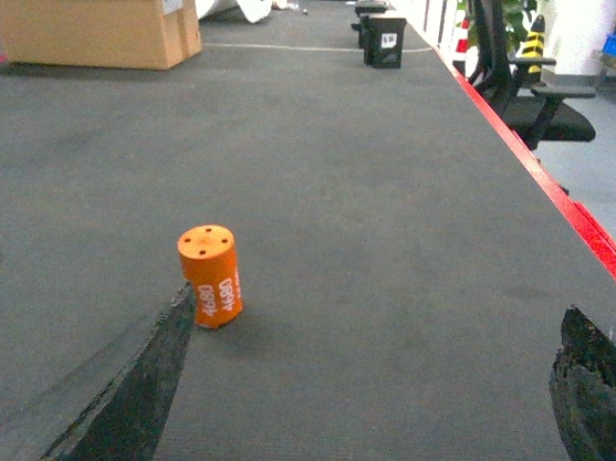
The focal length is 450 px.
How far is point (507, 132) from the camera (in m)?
0.832
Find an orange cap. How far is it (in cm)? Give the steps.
Pixel: (210, 276)
Endpoints: (201, 226), (225, 324)
Apparent span = √((225 − 201)² + (324 − 226)²) = 101 px
Physical span ≈ 8.7 cm
Depth = focal length × physical span ÷ apparent span = 450 × 8.7 ÷ 101 = 38.8 cm
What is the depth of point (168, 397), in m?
0.090
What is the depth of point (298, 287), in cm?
43.3
